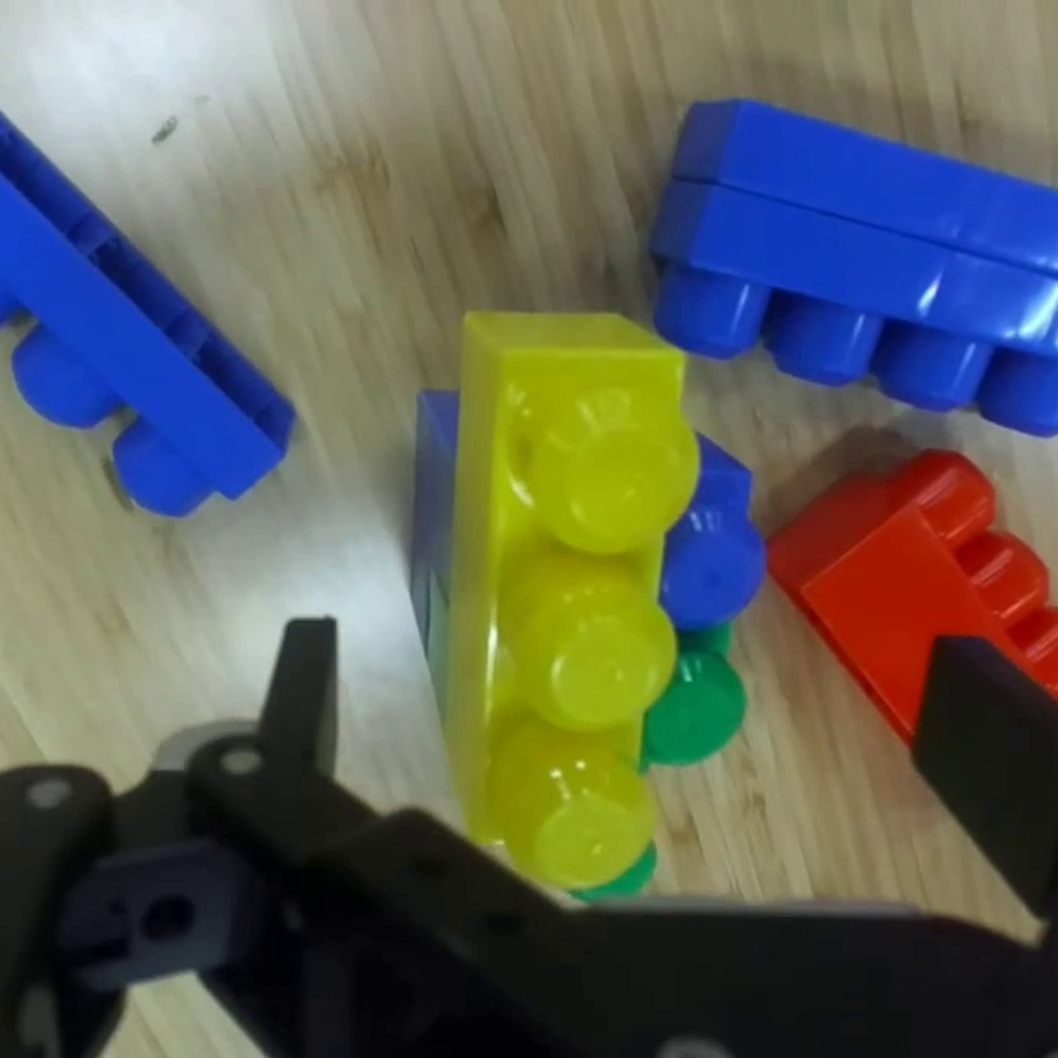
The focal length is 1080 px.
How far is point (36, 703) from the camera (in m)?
0.30
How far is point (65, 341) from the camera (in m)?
0.24
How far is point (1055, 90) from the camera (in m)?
0.28
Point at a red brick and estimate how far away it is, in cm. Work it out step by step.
Position in the image: (897, 589)
Edge pixels: (865, 695), (1048, 572)
Apparent span = √((1048 - 865)² + (695 - 572)²) = 220 px
Real span ≈ 6.0 cm
Distance from the camera = focal length × real span / apparent span = 1080 × 6.0 / 220 = 29.5 cm
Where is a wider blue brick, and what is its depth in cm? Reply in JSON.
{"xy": [926, 274], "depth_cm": 25.6}
